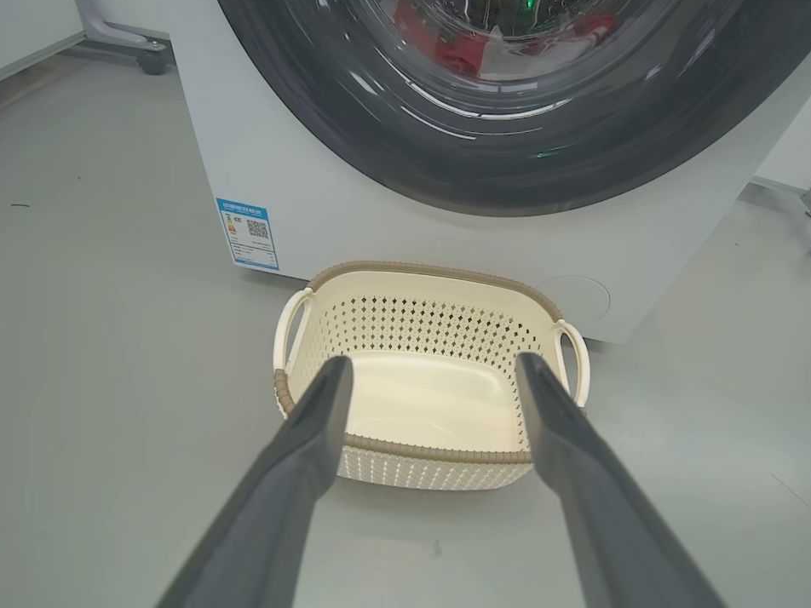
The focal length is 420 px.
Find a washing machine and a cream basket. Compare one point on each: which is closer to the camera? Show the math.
Washing machine: pixel (525, 138), depth ≈ 35.5 cm
Cream basket: pixel (434, 325), depth ≈ 50.7 cm
Comparison: 35.5 < 50.7
Answer: washing machine
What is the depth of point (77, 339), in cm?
49.8
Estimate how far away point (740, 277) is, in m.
0.776
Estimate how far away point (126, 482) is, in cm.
39.9
